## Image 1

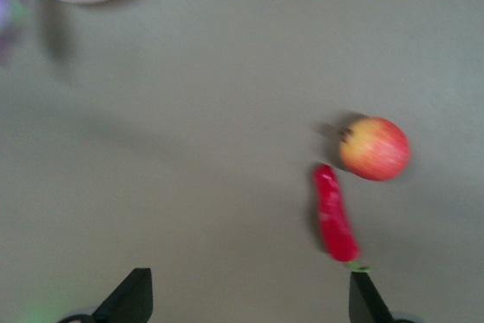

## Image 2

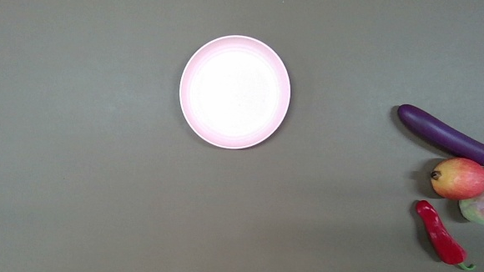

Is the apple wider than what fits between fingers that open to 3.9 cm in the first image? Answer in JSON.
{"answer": true}
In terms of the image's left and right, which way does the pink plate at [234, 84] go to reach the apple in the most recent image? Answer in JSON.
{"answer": "right"}
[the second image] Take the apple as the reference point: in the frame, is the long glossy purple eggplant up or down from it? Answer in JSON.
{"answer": "up"}
